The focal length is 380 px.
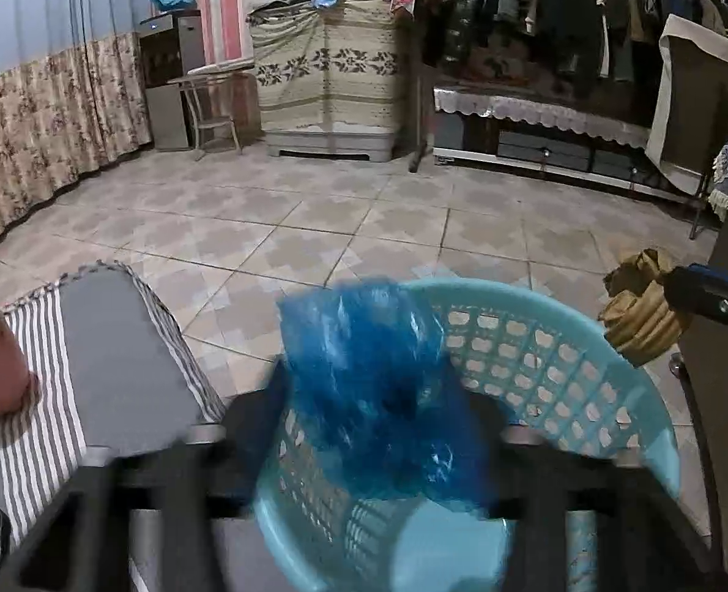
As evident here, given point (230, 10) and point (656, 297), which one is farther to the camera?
point (230, 10)

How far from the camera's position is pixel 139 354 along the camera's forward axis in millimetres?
250

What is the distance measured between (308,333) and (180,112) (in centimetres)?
272.6

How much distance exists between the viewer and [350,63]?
158.9cm

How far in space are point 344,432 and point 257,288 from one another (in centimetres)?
104.1

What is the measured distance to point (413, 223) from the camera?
1.38 meters

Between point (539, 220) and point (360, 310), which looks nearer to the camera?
point (360, 310)

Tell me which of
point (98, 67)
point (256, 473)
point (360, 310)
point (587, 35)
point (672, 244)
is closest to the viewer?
point (256, 473)

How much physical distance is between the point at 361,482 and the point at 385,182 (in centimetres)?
168.7

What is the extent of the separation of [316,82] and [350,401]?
194.3 centimetres

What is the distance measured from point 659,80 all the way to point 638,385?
185.7cm

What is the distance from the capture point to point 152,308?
31.6cm

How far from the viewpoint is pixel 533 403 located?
0.966ft

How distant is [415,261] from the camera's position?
3.904ft

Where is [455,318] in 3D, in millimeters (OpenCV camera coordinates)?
(71, 17, 288)

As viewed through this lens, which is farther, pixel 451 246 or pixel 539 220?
pixel 539 220

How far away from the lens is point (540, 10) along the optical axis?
1.15 metres

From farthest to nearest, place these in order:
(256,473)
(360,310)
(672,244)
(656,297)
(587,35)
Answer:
(672,244) → (587,35) → (656,297) → (360,310) → (256,473)

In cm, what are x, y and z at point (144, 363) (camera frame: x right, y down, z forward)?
(-16.2, 5.2, 24.3)

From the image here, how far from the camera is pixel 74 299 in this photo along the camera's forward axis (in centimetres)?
29.2

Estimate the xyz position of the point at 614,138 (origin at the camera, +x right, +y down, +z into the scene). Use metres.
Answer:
(1.262, -0.766, 1.469)

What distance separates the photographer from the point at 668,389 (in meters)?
0.73

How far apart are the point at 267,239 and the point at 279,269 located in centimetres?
20.2
